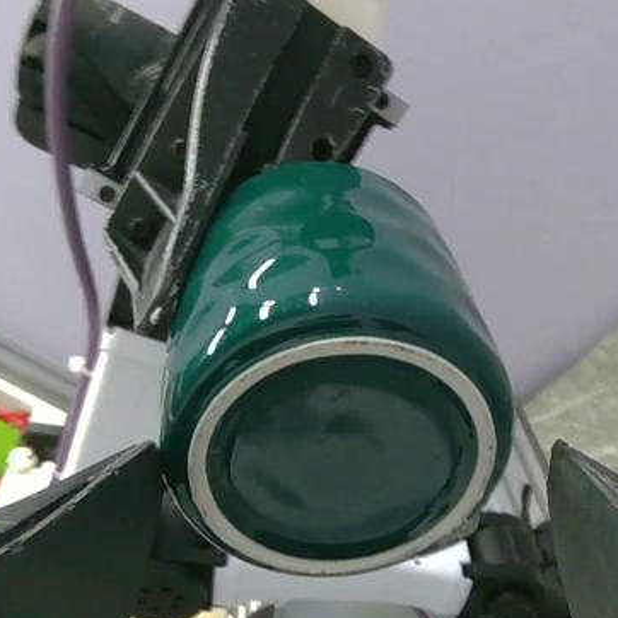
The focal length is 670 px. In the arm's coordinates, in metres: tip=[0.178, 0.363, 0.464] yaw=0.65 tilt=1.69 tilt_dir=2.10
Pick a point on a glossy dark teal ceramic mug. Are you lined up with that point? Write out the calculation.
Glossy dark teal ceramic mug: pixel (340, 398)
Going straight down, the gripper lands at: (351, 460)
Gap right in the image ≈ 0.009 m
Gap up in the image ≈ 0.005 m
Image right, in the arm's axes = (cos(yaw), sin(yaw)) = (cos(0.65), sin(0.65)) = (0.796, 0.605)
Image up, in the arm's axes = (-sin(yaw), cos(yaw)) = (-0.605, 0.796)
Move = gap right × image right + gap up × image up = 0.009 × (0.796, 0.605) + 0.005 × (-0.605, 0.796) = (0.004, 0.009) m
Goal = tip + move = (0.178, 0.363) + (0.004, 0.009) = (0.182, 0.372) m
Length of the move = √(0.004² + 0.009²) = 0.010 m
Lined up (within 0.02 m)? 0.010 < 0.02, so yes
